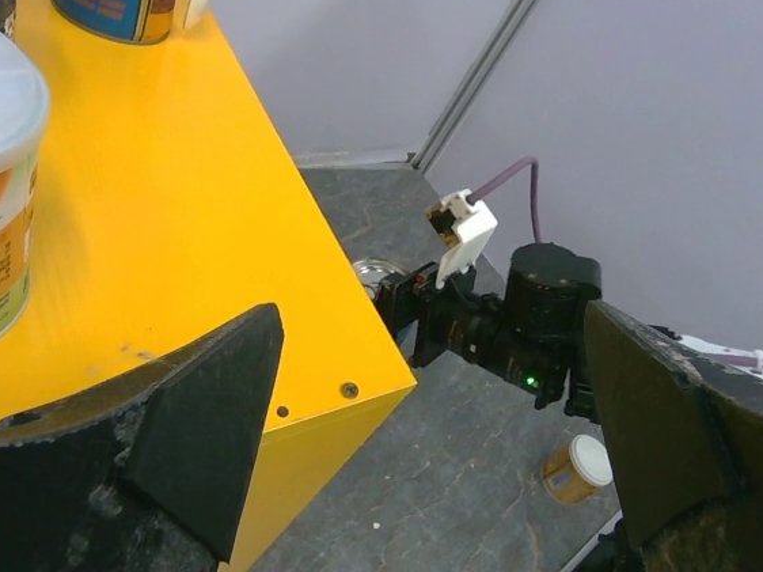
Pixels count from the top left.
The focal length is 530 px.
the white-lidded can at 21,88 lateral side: left
